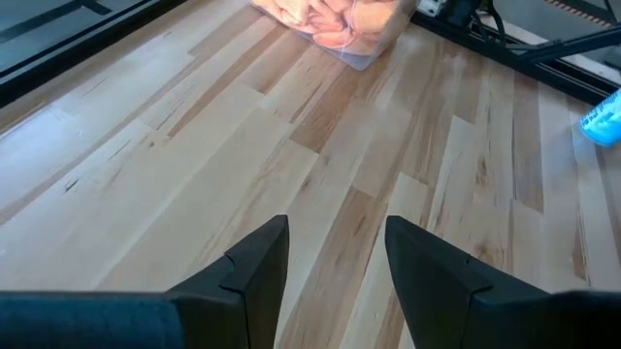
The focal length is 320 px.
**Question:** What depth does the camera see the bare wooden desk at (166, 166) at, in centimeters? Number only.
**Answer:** 29.2

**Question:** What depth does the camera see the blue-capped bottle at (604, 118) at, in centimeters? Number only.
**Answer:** 45.7

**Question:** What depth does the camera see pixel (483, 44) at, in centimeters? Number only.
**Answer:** 54.2

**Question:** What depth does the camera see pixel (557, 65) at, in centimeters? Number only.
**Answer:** 55.1

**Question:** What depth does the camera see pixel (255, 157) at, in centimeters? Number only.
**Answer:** 32.1

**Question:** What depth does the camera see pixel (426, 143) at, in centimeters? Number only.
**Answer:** 39.0

